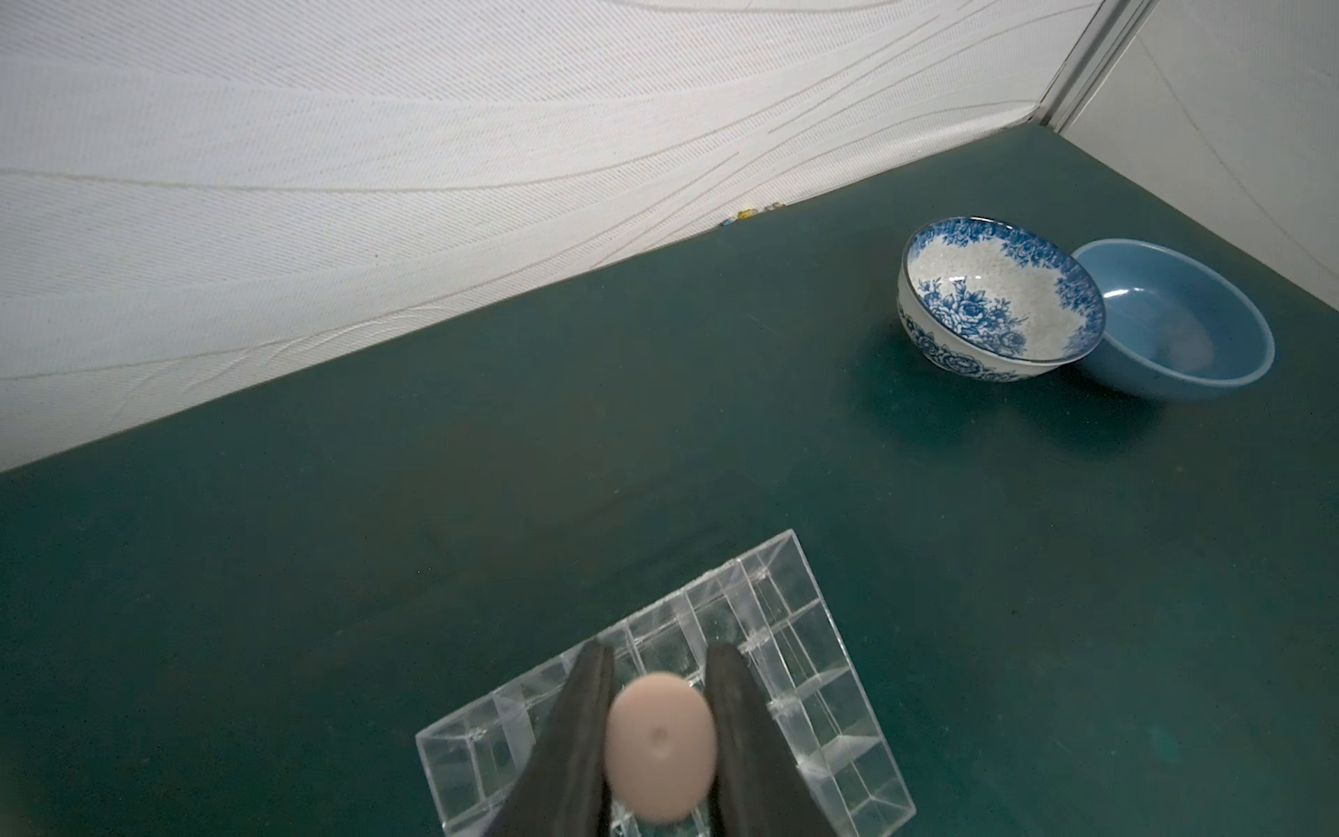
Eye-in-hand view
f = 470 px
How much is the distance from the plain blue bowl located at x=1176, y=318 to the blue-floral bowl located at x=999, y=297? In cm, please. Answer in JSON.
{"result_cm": 12.5}

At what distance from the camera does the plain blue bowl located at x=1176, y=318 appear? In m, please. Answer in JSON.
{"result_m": 0.311}

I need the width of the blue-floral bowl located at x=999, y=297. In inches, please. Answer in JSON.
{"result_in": 4.5}

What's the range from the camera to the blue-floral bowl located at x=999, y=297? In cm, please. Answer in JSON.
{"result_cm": 30.2}

